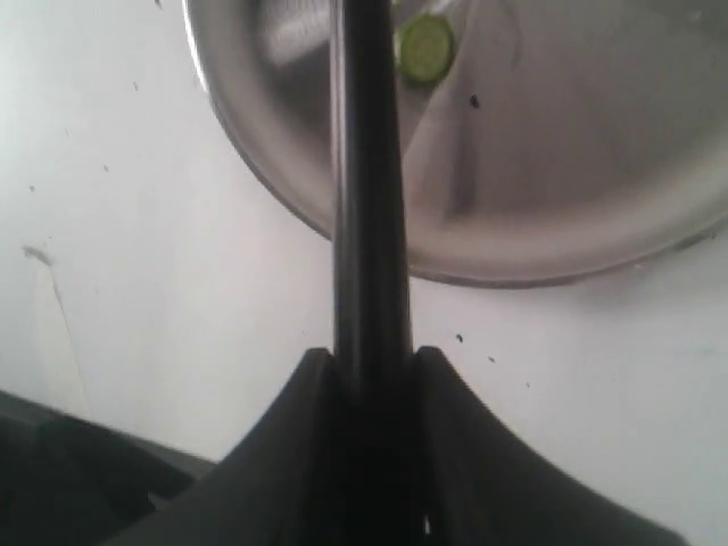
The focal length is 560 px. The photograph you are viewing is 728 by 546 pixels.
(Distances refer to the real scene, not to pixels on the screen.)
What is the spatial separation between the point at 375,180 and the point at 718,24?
0.540 ft

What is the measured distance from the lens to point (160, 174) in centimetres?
26.4

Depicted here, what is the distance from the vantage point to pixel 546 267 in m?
0.21

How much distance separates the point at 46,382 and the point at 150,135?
0.13 m

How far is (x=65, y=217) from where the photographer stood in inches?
10.93

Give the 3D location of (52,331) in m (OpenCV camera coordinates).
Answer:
(-0.152, 0.040, 0.278)

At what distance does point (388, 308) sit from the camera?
0.10m

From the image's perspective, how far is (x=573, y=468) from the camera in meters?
0.21

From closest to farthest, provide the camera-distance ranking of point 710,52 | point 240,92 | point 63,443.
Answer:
point 710,52, point 240,92, point 63,443

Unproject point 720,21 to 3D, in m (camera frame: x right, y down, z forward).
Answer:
(0.126, -0.081, 0.199)

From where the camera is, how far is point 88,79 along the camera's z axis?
276 mm

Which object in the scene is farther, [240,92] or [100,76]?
[100,76]

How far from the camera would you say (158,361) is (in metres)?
0.26

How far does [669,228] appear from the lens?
0.658ft

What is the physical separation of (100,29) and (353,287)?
239 mm

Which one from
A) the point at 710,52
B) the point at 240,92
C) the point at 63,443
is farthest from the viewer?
the point at 63,443

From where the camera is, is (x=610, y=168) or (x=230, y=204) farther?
(x=230, y=204)

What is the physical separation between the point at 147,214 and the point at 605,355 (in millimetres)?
207

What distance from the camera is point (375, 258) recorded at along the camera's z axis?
10.7cm

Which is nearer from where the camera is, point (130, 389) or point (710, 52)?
point (710, 52)

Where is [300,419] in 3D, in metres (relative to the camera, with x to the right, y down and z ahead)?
(-0.010, 0.028, 0.092)

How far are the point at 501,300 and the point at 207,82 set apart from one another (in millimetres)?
153

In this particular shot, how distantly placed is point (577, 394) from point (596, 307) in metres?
0.03
